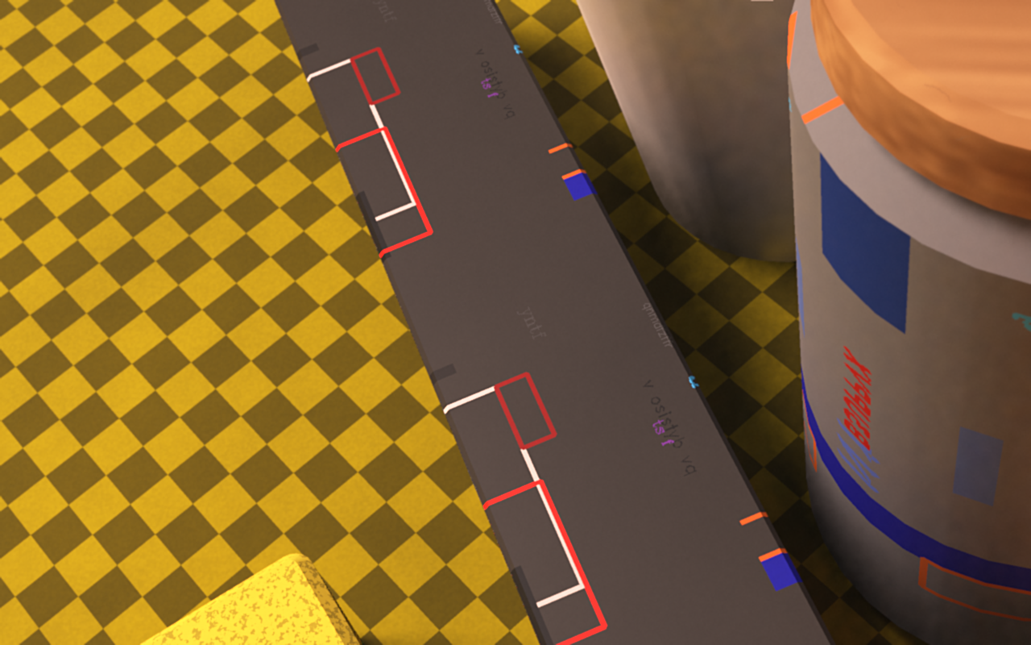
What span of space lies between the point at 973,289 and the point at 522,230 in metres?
0.10

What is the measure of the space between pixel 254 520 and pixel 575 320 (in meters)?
0.08

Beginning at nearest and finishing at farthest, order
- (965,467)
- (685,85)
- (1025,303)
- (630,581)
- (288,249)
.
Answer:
(1025,303), (965,467), (630,581), (685,85), (288,249)

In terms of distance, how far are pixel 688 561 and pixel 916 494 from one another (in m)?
0.03

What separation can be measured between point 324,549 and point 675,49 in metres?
0.11

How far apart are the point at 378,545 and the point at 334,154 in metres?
0.09

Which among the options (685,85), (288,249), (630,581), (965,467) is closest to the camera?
(965,467)

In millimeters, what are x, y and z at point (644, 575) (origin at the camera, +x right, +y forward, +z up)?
(18, 232, -35)

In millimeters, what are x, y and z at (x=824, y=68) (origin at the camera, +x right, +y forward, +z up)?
(34, 185, 28)

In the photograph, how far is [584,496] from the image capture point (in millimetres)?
241

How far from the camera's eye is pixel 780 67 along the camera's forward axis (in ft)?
0.84

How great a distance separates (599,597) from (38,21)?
22.5 centimetres

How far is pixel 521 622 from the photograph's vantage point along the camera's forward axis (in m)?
0.28

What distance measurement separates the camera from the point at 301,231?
1.111 ft

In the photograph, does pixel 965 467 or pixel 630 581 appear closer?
pixel 965 467

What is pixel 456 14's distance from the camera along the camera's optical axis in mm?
297

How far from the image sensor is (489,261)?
0.874ft

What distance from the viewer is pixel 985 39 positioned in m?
0.17

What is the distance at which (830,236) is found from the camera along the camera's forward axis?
19.8 cm

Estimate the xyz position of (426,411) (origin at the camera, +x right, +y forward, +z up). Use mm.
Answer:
(-17, 310, -17)

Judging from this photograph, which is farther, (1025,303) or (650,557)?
(650,557)

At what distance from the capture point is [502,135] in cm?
28.0
